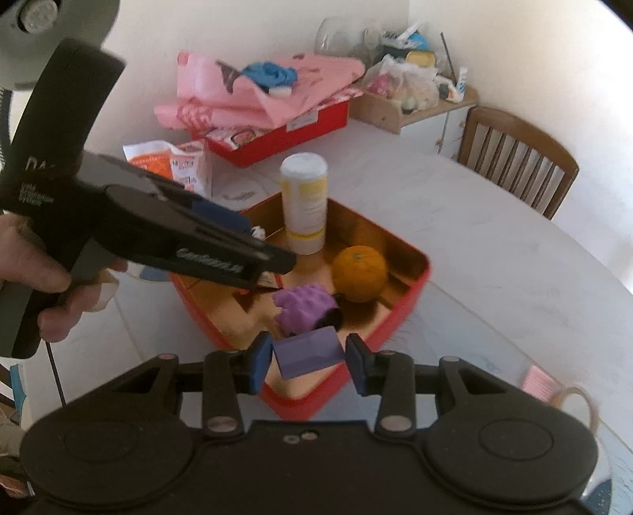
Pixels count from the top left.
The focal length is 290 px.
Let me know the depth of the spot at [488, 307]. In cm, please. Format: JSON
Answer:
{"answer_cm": 29.2}
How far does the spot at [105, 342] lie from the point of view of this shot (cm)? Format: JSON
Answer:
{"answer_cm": 26.2}
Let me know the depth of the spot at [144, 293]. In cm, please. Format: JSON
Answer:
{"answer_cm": 30.5}
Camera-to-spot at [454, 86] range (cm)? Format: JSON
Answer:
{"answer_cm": 74.8}
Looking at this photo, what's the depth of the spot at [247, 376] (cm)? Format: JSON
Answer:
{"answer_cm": 8.9}
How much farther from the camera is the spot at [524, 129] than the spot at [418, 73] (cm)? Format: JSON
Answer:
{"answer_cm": 14.4}
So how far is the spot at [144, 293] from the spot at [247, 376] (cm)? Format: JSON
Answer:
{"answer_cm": 27.8}
